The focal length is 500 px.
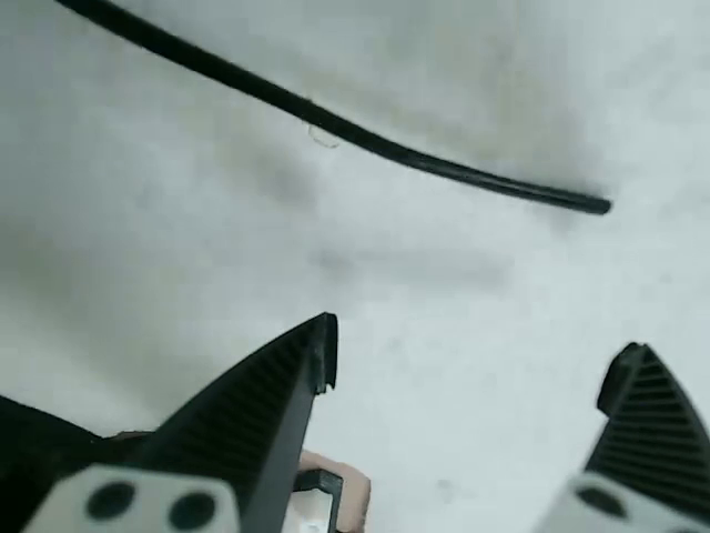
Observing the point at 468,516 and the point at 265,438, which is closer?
the point at 265,438

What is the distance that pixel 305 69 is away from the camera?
0.350ft

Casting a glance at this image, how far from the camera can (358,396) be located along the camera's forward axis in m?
0.185

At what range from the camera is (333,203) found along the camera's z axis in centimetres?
12.9

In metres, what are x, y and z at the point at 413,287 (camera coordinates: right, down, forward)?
(0.014, 0.006, 0.146)

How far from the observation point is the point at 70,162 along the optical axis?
0.129 meters

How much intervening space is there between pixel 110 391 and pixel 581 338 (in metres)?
0.174

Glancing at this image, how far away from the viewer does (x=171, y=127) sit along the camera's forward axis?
119mm

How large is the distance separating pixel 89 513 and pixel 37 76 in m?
0.097

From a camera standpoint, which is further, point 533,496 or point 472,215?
point 533,496

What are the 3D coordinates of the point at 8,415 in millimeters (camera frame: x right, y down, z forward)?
(-147, 61, 206)

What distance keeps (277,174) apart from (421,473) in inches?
5.98

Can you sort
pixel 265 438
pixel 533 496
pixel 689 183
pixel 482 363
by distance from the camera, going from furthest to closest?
1. pixel 533 496
2. pixel 482 363
3. pixel 689 183
4. pixel 265 438

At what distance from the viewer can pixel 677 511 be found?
0.074 meters

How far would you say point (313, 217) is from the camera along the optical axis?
133 millimetres

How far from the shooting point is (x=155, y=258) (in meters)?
0.148

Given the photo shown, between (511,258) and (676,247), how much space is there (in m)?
0.040

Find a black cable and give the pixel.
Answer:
(334, 123)
